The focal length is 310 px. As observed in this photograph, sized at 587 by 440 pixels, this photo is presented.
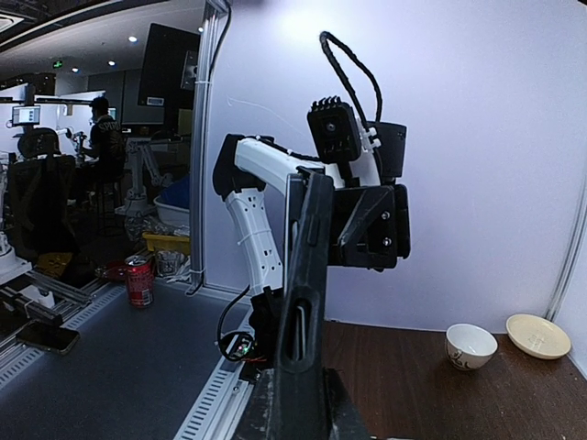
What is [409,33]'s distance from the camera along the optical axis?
58.0cm

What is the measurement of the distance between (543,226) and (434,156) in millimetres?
370

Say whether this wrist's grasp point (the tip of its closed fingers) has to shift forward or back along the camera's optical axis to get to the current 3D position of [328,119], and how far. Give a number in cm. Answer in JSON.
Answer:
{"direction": "forward", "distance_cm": 14.5}

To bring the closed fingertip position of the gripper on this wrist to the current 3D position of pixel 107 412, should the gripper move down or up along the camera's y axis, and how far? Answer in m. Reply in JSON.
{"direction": "down", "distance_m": 0.250}

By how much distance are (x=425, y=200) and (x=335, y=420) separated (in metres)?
0.677

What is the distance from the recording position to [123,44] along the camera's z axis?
352.7 centimetres

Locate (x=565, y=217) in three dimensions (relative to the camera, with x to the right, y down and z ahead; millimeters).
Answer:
(714, 0, 618)

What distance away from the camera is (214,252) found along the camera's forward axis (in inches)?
30.73

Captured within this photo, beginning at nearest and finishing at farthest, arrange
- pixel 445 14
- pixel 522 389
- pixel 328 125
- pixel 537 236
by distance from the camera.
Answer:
pixel 328 125 < pixel 522 389 < pixel 445 14 < pixel 537 236

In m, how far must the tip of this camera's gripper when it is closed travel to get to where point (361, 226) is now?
0.133

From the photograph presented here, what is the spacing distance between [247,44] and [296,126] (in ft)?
0.766

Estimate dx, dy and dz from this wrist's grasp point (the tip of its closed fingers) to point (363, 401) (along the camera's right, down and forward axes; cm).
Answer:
(11.1, 26.1, 37.0)

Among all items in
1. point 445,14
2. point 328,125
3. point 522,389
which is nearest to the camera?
point 328,125

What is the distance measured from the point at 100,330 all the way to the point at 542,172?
1092 mm

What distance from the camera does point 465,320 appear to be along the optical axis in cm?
72.2

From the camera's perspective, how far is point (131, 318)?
2.003 ft

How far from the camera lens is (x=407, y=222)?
0.257 metres

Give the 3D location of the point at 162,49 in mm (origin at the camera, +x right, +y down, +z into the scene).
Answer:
(-352, -440, 678)

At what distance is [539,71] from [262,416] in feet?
2.856

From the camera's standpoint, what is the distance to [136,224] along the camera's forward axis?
3.136 ft

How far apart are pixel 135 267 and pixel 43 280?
0.341m

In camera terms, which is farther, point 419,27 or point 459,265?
point 459,265

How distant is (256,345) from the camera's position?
1.838ft

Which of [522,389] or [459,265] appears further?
[459,265]

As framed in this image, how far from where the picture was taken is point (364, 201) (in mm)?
226

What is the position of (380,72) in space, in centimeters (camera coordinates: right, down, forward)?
(18.0, -31.7, 61.6)

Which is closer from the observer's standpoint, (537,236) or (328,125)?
(328,125)
